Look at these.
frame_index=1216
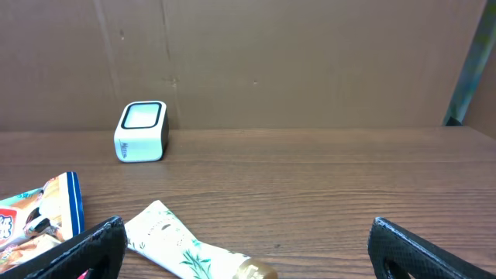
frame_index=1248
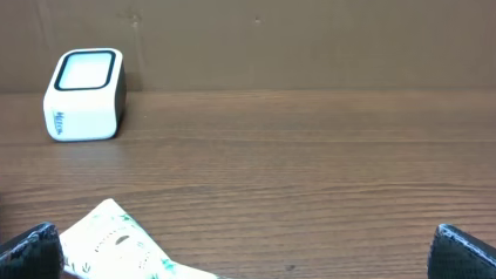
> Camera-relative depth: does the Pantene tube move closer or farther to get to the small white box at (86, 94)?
Farther.
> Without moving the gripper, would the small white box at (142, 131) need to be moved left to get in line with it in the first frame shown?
No.
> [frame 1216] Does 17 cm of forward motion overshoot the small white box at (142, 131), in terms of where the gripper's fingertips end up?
No.
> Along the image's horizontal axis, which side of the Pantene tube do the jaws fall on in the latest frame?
Right.
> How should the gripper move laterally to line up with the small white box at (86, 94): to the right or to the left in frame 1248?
Left.
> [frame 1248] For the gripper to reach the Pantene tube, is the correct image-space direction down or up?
Down.
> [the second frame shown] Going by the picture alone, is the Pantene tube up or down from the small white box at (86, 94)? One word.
Down.
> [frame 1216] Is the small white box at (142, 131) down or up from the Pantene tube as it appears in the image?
Up.
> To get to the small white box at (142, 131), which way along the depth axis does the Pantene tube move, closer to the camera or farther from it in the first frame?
Farther.
